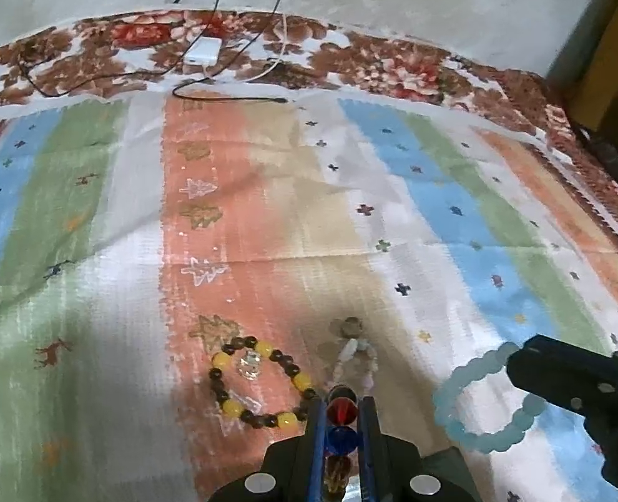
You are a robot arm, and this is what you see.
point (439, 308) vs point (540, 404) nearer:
point (540, 404)
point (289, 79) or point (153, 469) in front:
point (153, 469)
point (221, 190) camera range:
43.0 cm
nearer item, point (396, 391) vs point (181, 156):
point (396, 391)
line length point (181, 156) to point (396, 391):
37.4 cm
